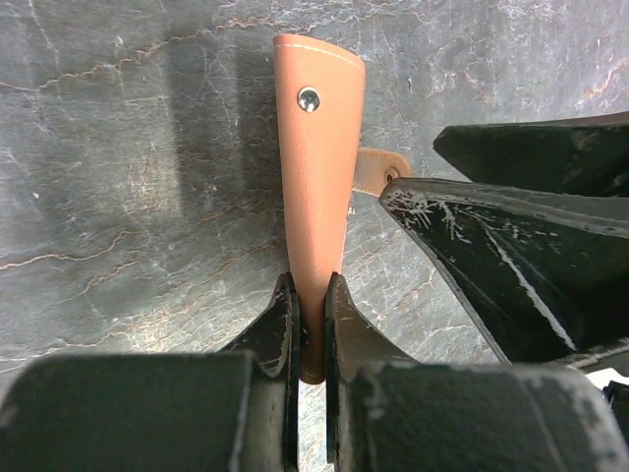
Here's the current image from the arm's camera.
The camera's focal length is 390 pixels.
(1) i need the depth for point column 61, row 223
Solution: 4.8 in.
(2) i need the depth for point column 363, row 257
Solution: 8.6 in.
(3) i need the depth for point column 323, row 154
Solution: 4.4 in.
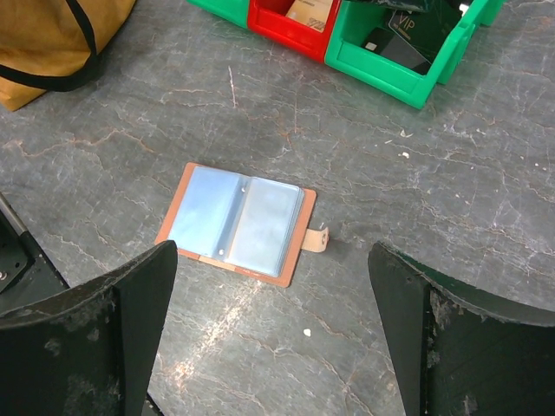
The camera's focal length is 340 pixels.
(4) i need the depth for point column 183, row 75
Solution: 18.2 in.
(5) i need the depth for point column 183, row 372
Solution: 13.0 in.
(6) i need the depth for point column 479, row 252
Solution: 12.0 in.
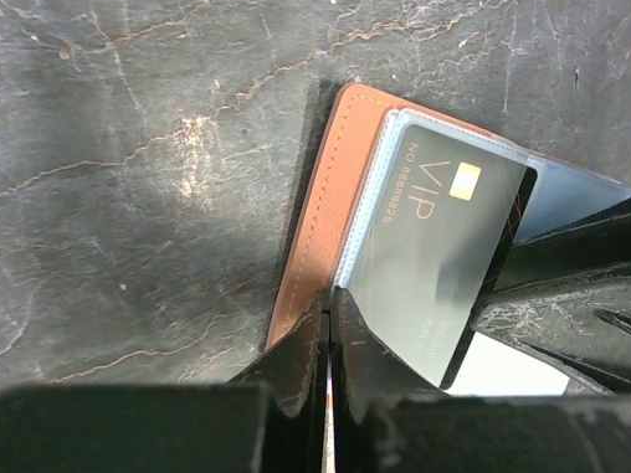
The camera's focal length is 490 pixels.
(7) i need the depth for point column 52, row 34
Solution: 4.0 in.
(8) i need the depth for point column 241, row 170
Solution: 5.1 in.
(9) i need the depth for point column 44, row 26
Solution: 4.0 in.
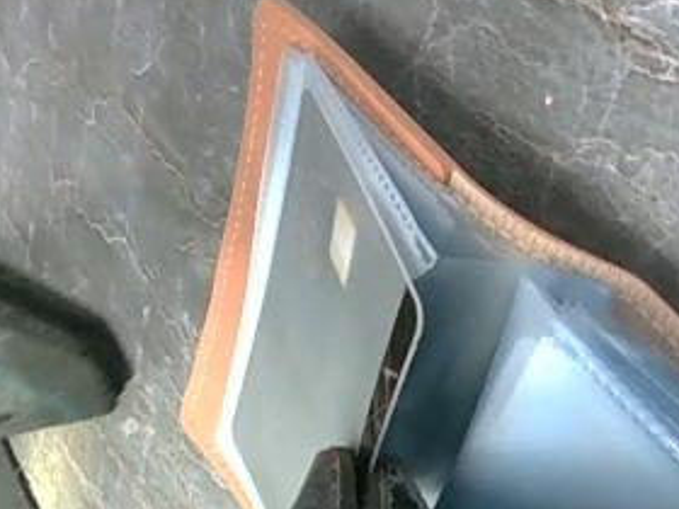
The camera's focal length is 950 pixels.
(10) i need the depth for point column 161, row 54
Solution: 8.7 in.
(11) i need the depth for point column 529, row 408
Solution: 4.8 in.
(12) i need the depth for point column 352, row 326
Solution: 5.9 in.
